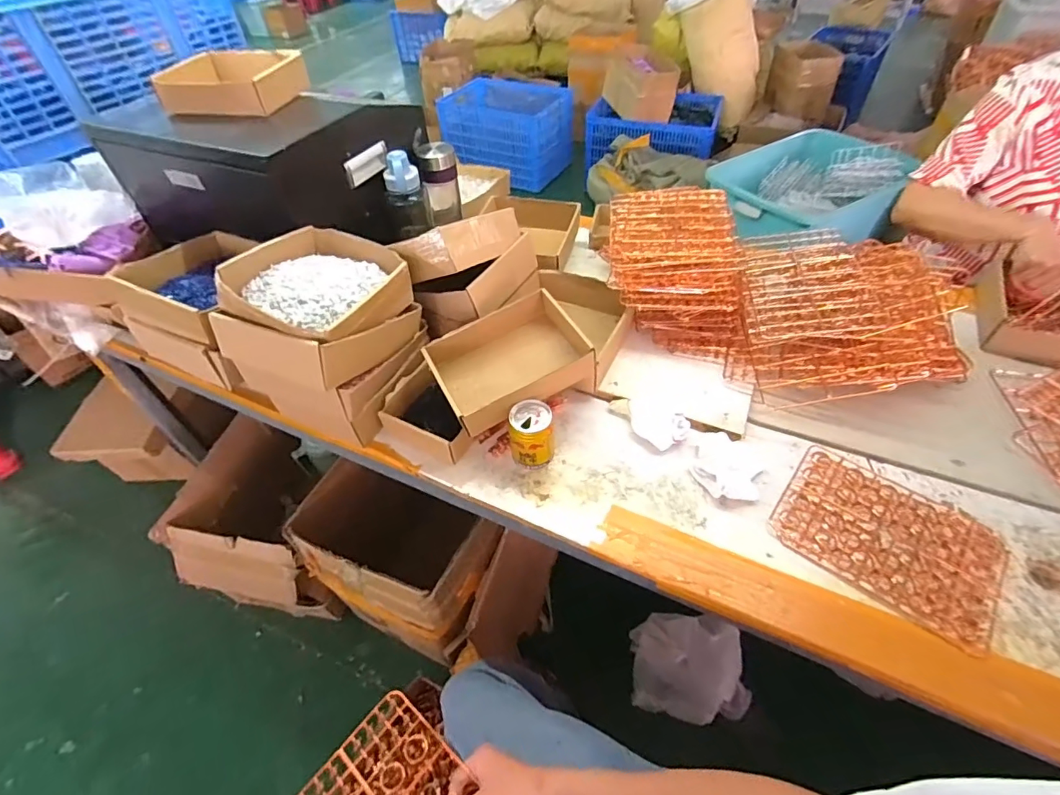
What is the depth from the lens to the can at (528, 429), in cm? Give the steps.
Edge pixels: (530, 399), (531, 469)
Real size across the line of sight ≈ 10.1 cm
Size in the image = √((531 - 530)² + (469 - 399)²) = 70 px
Focal length ≈ 480 px
Depth = focal length × real size / size in the image = 480 × 10.1 / 70 = 69.3 cm
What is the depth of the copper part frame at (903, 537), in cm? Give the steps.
Edge pixels: (788, 484), (998, 602)
Real size across the line of sight ≈ 31.3 cm
Size in the image = √((998 - 788)² + (602 - 484)²) = 241 px
Depth = focal length × real size / size in the image = 480 × 31.3 / 241 = 62.3 cm
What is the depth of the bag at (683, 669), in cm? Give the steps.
Edge pixels: (631, 695), (751, 695)
Real size across the line of sight ≈ 27.0 cm
Size in the image = 751 - 631 = 120 px
Depth = focal length × real size / size in the image = 480 × 27.0 / 120 = 108.0 cm
